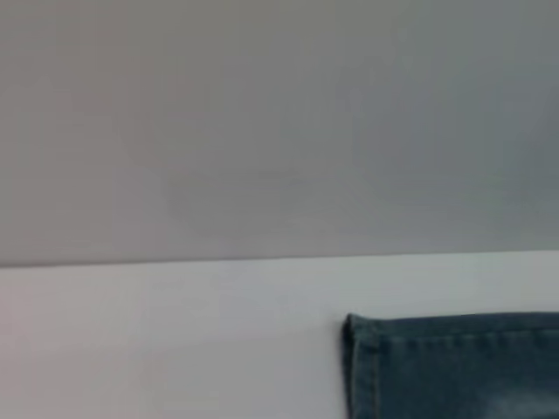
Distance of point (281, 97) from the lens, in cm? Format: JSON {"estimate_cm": 33.4}
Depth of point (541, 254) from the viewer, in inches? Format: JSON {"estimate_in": 18.9}
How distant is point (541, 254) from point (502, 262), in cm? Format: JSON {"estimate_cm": 4.2}
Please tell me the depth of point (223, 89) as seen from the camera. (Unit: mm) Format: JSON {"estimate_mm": 324}
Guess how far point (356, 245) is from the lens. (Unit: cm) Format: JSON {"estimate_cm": 44.5}
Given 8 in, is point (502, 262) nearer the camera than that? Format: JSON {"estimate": false}
